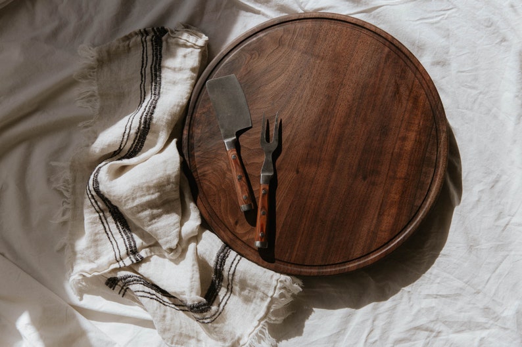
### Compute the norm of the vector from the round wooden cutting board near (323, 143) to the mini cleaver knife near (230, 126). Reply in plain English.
Approximately 6 inches.

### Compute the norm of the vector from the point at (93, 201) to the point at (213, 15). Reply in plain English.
Approximately 14 inches.

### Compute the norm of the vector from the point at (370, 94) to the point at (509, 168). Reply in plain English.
Approximately 10 inches.

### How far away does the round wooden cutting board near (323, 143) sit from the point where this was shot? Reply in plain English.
The round wooden cutting board near (323, 143) sits about 43 inches away.

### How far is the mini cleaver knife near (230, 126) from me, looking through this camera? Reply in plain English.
The camera is 43 inches from the mini cleaver knife near (230, 126).

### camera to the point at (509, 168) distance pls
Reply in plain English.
44 inches.

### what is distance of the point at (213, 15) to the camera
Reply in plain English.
Maybe 47 inches.

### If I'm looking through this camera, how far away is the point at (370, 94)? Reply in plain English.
That's 43 inches.

